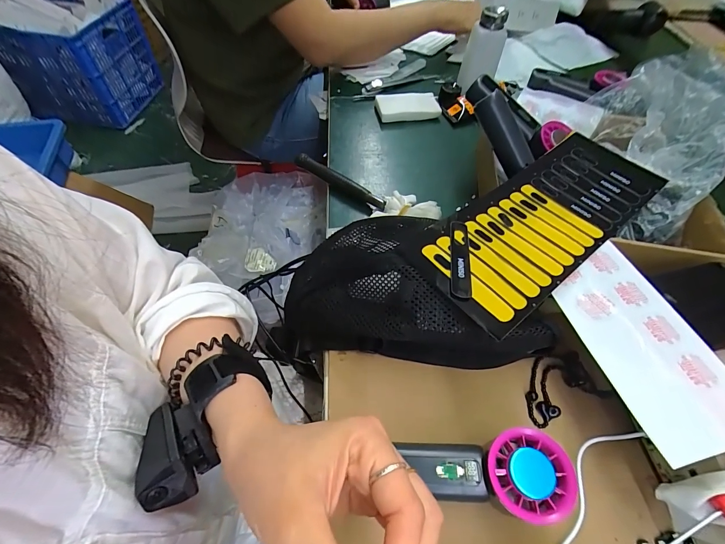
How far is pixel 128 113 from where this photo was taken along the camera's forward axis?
1586 mm

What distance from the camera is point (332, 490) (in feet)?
0.470

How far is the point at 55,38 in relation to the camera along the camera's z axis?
50.47 inches

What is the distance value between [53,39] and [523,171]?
1.838 m

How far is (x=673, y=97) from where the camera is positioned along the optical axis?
1.304 feet

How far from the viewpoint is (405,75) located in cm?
64.6

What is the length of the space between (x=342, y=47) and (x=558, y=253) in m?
0.553

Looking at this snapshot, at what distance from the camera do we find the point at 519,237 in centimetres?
32.0

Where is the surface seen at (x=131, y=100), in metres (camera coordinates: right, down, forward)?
(-1.108, -0.824, 1.592)

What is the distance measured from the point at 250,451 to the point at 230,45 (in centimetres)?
69.3

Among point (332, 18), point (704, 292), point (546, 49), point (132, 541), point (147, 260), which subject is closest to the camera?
point (132, 541)

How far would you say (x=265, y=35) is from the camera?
0.617 metres

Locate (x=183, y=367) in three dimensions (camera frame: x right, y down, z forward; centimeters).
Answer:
(-13.4, 7.1, 24.7)

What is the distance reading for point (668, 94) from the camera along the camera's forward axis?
40.0 centimetres

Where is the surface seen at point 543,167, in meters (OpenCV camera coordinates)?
(0.209, -0.121, 0.384)

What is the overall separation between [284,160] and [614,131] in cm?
64.2

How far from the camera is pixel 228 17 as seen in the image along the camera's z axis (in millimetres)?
536

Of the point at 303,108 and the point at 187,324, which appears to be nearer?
the point at 187,324

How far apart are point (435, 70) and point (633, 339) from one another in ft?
2.105

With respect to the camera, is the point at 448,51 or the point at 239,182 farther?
the point at 239,182

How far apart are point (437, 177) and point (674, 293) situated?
1.004ft

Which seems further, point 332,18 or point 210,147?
point 210,147

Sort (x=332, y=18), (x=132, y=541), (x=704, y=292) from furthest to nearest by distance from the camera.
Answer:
(x=332, y=18) > (x=704, y=292) > (x=132, y=541)
